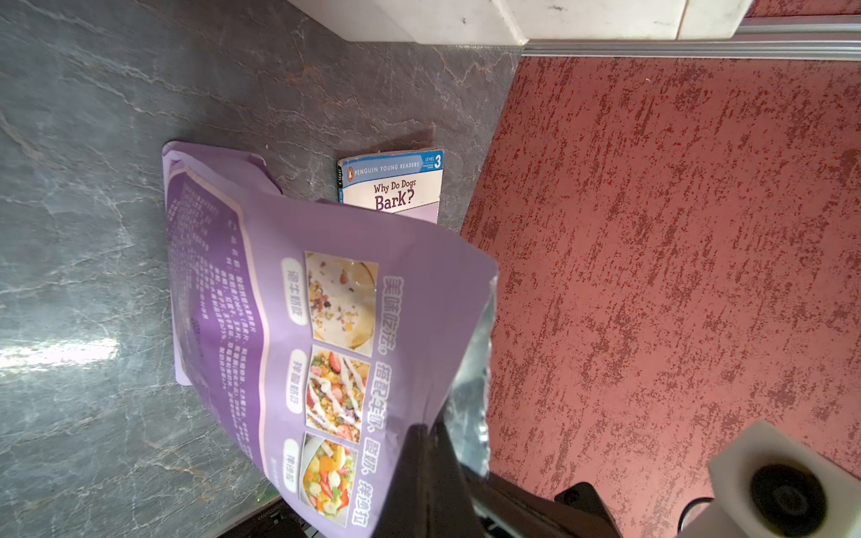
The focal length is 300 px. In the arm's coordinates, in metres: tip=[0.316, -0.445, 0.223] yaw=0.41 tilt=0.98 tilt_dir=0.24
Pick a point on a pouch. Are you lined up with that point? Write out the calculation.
Pouch: pixel (326, 302)
Going straight down, the gripper lands at: (317, 359)
Error right in the image ≈ 0.008 m
Error up in the image ≈ 0.021 m
Image right, in the arm's axes = (cos(yaw), sin(yaw)) = (cos(0.41), sin(0.41)) = (0.917, 0.399)
Image up, in the arm's axes = (-sin(yaw), cos(yaw)) = (-0.399, 0.917)
Move = error right × image right + error up × image up = 0.008 × (0.917, 0.399) + 0.021 × (-0.399, 0.917) = (-0.001, 0.022) m
Target = tip + move = (0.316, -0.445) + (-0.001, 0.022) = (0.315, -0.423) m
Distance to move = √((-0.001)² + 0.022²) = 0.022 m
Lined up (within 0.02 m)? 0.022 ≥ 0.02, so no
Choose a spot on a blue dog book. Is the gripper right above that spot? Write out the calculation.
Blue dog book: pixel (396, 186)
Going straight down, the gripper lands at: (317, 359)
Error right in the image ≈ 0.216 m
Error up in the image ≈ -0.031 m (measured parallel to the ground, though from here the point appears above the landing spot)
Image right, in the arm's axes = (cos(yaw), sin(yaw)) = (cos(0.41), sin(0.41)) = (0.917, 0.399)
Image up, in the arm's axes = (-sin(yaw), cos(yaw)) = (-0.399, 0.917)
Move = error right × image right + error up × image up = 0.216 × (0.917, 0.399) + (-0.031) × (-0.399, 0.917) = (0.210, 0.058) m
Target = tip + move = (0.316, -0.445) + (0.210, 0.058) = (0.526, -0.387) m
Distance to move = √(0.210² + 0.058²) = 0.218 m
Lined up (within 0.02 m)? 0.218 ≥ 0.02, so no
